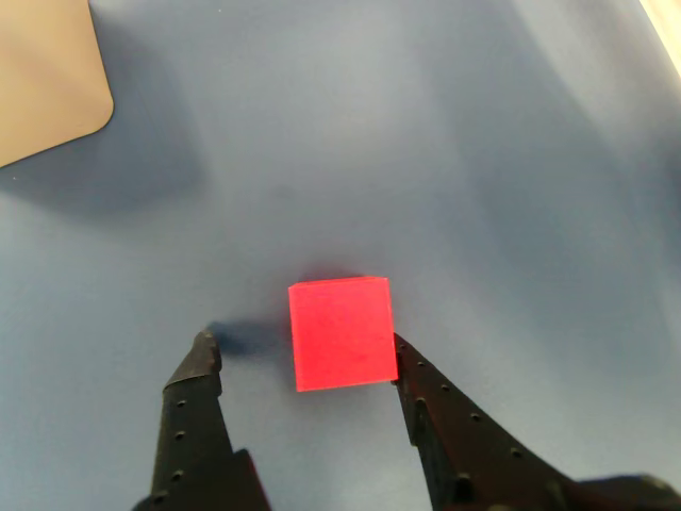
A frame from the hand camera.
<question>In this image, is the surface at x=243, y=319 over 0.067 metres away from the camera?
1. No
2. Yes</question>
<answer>2.</answer>
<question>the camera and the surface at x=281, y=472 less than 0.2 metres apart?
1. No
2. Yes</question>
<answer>2.</answer>
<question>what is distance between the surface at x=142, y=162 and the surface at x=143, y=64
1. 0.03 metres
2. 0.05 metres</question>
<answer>2.</answer>
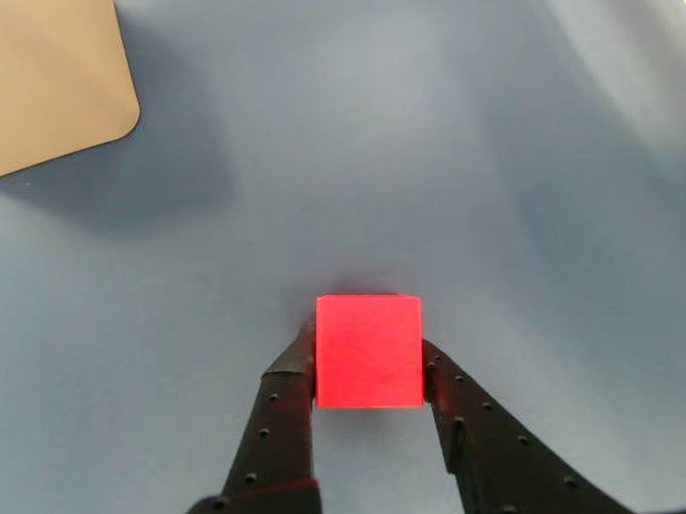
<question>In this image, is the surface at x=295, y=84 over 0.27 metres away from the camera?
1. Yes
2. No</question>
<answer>2.</answer>
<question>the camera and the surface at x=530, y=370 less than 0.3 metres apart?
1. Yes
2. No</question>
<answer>1.</answer>
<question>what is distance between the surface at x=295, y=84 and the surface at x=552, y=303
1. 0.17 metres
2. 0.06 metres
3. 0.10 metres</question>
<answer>1.</answer>
